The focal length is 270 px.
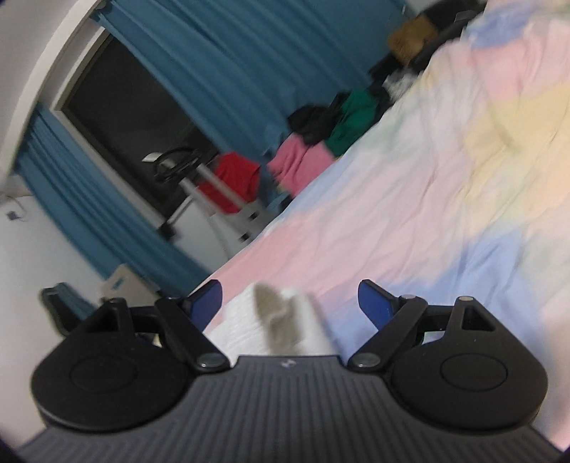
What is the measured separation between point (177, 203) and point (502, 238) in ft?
6.323

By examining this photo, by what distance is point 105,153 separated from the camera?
1.635 m

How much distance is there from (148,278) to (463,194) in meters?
2.076

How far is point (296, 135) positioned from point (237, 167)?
1.277ft

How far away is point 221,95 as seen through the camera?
4.661ft

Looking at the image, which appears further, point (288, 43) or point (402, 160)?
point (288, 43)

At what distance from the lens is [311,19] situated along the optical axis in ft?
4.035

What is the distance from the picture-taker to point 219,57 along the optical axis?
4.348ft

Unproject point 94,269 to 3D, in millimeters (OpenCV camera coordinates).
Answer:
(-1613, 380, 1747)

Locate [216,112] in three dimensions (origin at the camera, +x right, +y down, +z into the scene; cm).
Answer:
(-43.7, -67.2, 146.8)

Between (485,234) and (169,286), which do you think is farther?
(169,286)

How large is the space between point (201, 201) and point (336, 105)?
0.800 metres

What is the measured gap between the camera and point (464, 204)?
262 millimetres

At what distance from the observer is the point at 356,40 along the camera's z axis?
1.309 m

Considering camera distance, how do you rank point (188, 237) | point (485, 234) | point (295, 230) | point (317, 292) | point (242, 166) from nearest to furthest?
1. point (485, 234)
2. point (317, 292)
3. point (295, 230)
4. point (242, 166)
5. point (188, 237)

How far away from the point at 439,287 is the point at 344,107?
3.648ft

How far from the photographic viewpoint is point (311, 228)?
1.630 feet

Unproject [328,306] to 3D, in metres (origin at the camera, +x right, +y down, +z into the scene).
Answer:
(0.052, 0.107, 0.328)

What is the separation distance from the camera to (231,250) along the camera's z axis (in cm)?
189.8

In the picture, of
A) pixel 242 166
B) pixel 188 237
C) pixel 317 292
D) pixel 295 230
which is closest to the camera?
pixel 317 292

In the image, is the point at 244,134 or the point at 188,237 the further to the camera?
the point at 188,237

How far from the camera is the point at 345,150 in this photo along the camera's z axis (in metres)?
1.127

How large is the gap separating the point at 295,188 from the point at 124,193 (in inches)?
51.87
